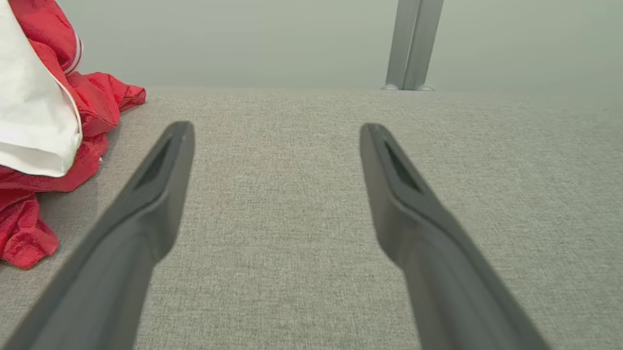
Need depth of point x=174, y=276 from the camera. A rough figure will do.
Approximately 0.24 meters
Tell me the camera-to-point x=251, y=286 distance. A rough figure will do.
Approximately 0.25 meters
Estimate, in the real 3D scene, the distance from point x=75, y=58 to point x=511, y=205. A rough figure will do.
Approximately 0.34 meters
